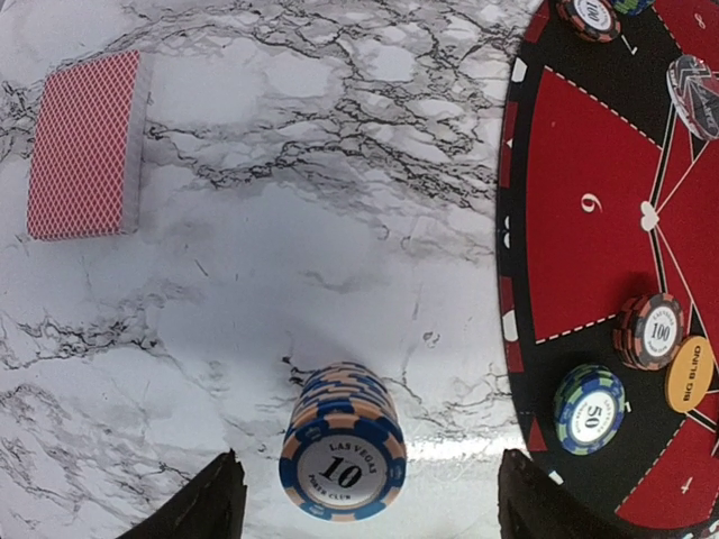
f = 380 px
Q: distance from the round red-and-black mat at <584, 225> to the flat orange Big Blind disc at <689, 374>, in inches? Number only.
A: 4.8
Q: Along the viewing direction, how far away is the round red-and-black mat at <584, 225>, in inches? Number only.
A: 6.5
Q: Relative to the camera, is the flat orange Big Blind disc at <689, 374> nearer than the card deck at <84, 146>?
A: no
Q: How far back from the lens is the spot at pixel <70, 465>, in inches? Number only.
A: 6.2
Q: I need the actual distance from the card deck at <84, 146> to the spot at pixel <172, 39>, not the on-screen one. I need it in inches. Number only.
A: 2.9
Q: nearer the camera? the spot at pixel <546, 485> or the spot at pixel <693, 211>
A: spot at pixel <546, 485>
Q: Tell me the distance between the camera and the spot at pixel <172, 39>. I need it in inches. Number only.
A: 6.1
Q: Find out if the spot at pixel <501, 307> is farther than 4.4 inches from the camera
A: yes
